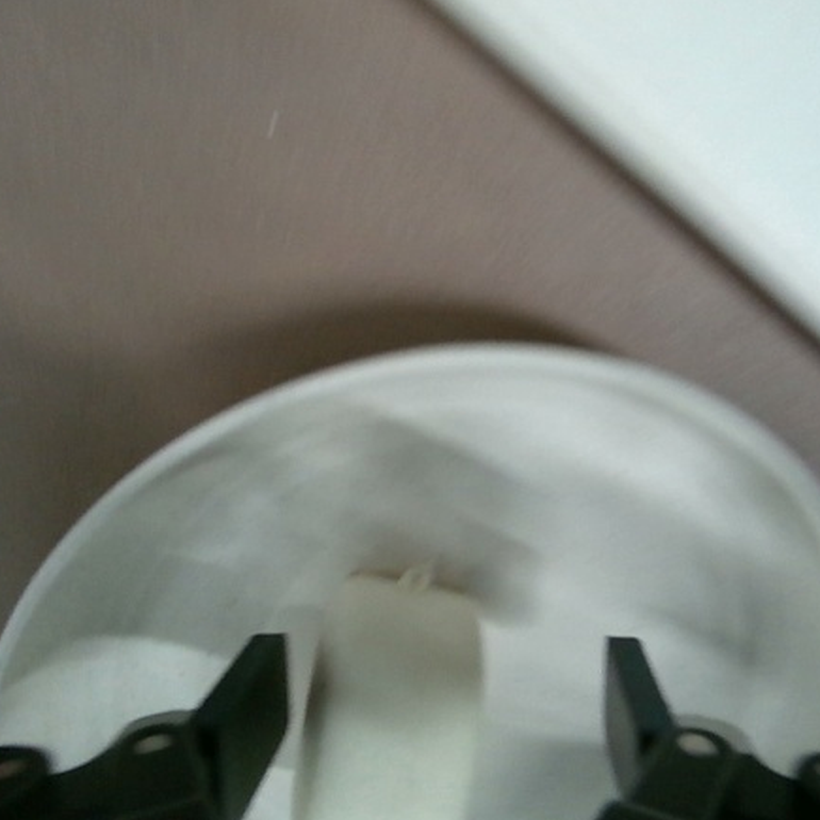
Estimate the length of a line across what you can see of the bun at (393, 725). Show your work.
Actual size ≈ 3.3 cm
Edge pixels: (306, 717), (477, 734)
Size in the image = √((477 - 306)² + (734 - 717)²) = 172 px
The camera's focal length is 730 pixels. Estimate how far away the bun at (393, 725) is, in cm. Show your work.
Depth = focal length × actual size / size in the image = 730 × 3.3 / 172 = 14.0 cm
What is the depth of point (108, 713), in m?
0.16
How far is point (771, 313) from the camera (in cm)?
16.2
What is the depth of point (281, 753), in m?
0.17
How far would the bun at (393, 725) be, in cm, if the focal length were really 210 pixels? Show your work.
Depth = focal length × actual size / size in the image = 210 × 3.3 / 172 = 4.0 cm
